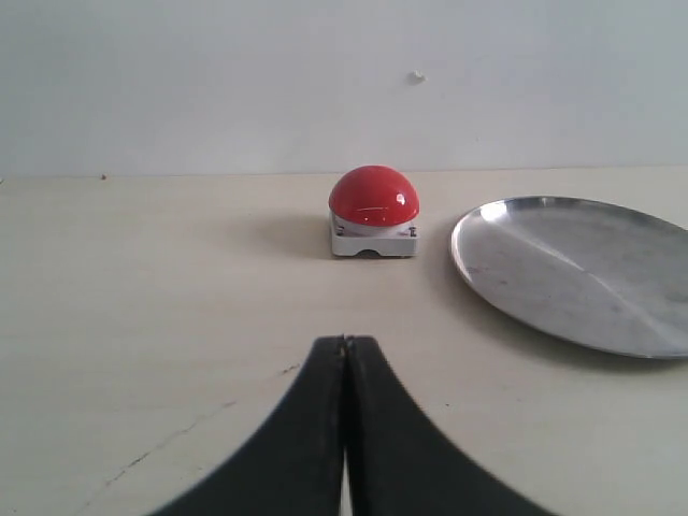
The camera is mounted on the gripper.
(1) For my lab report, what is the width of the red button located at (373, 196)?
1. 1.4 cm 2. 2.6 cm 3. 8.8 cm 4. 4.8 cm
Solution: 3
